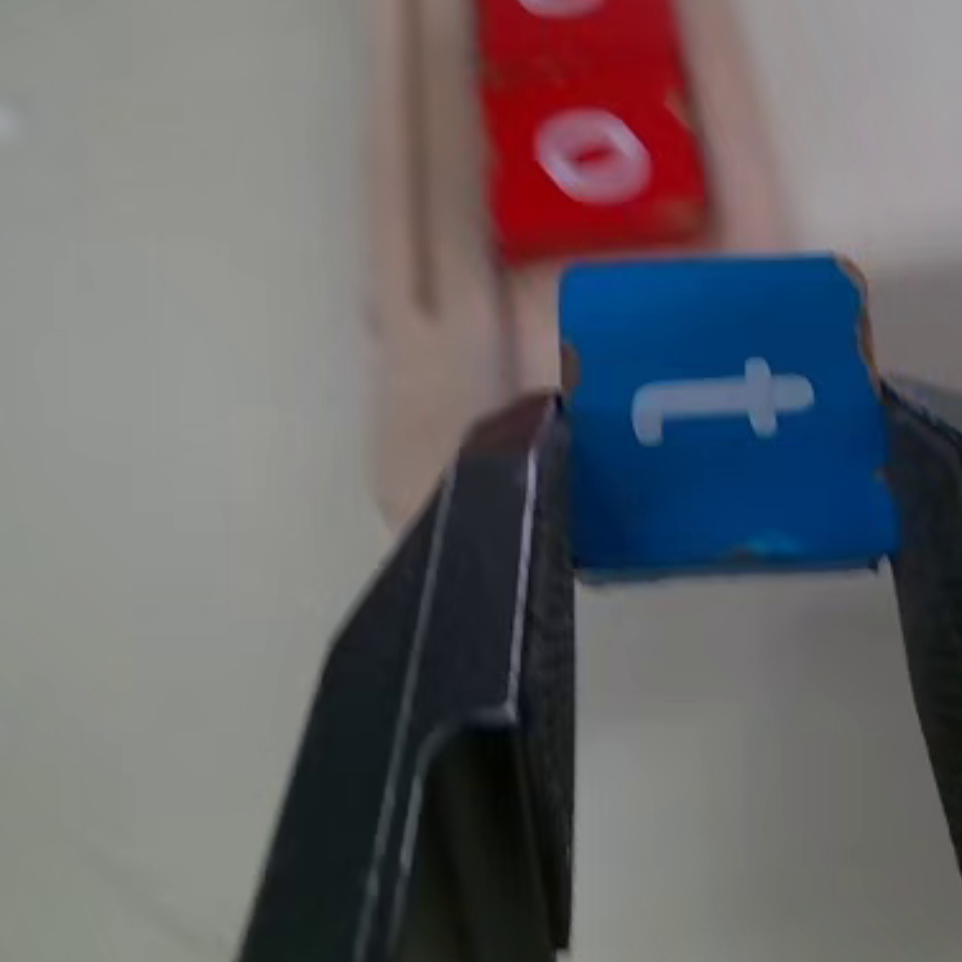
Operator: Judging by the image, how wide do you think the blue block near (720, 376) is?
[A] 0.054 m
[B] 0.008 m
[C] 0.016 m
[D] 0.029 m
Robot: D
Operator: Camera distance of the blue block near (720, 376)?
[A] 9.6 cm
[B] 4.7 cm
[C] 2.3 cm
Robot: A
